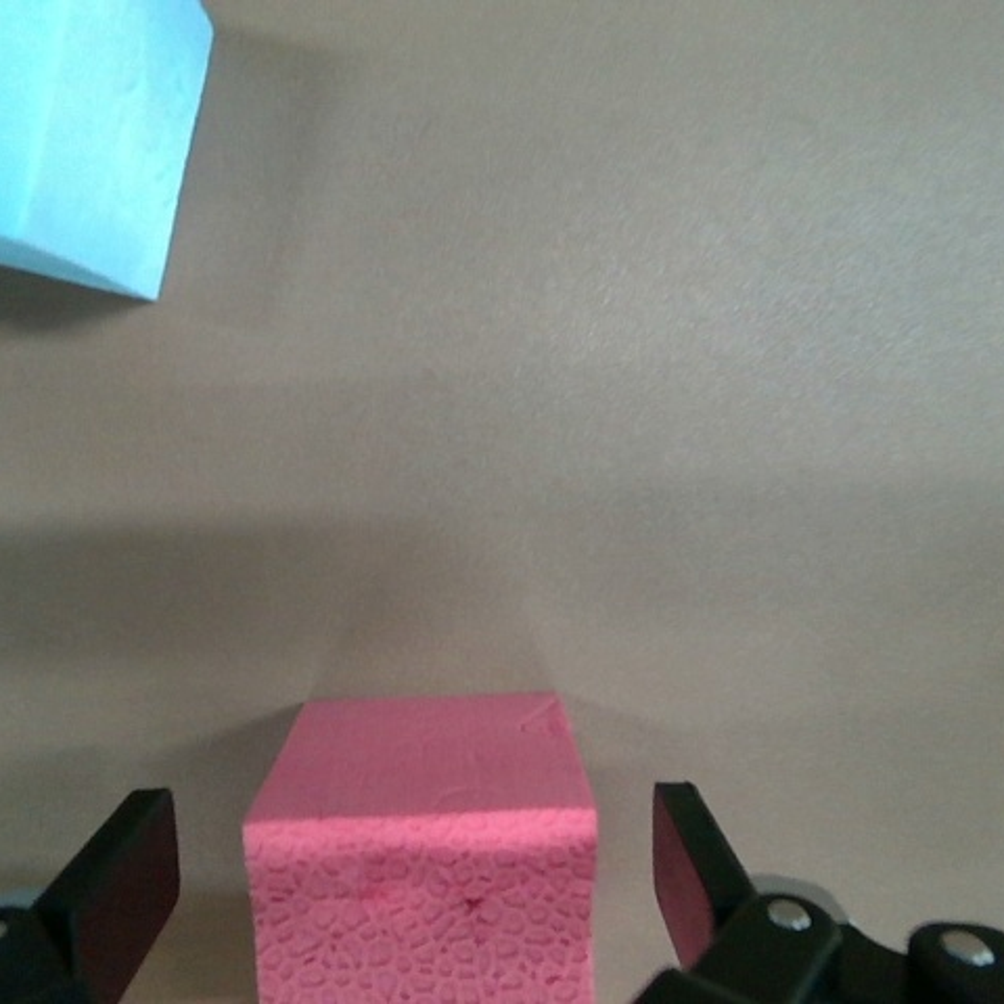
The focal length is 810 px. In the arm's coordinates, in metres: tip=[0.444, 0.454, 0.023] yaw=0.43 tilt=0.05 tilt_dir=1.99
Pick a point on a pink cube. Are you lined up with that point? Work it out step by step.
Pink cube: at (423, 860)
Where the gripper would land: (415, 799)
Offset right in the picture ≈ 0.003 m
Offset up in the picture ≈ 0.005 m, after correcting for the viewing angle (in raw pixels, the point is below the landing spot)
Picture right, in the arm's axes = (cos(yaw), sin(yaw)) = (cos(0.43), sin(0.43)) = (0.909, 0.417)
Picture up, in the arm's axes = (-sin(yaw), cos(yaw)) = (-0.417, 0.909)
Move = offset right × picture right + offset up × picture up = 0.003 × (0.909, 0.417) + 0.005 × (-0.417, 0.909) = (0.001, 0.006) m
Target = tip + move = (0.444, 0.454) + (0.001, 0.006) = (0.445, 0.460) m
Length of the move = √(0.001² + 0.006²) = 0.006 m
Lined up (within 0.02 m)? 0.006 < 0.02, so yes
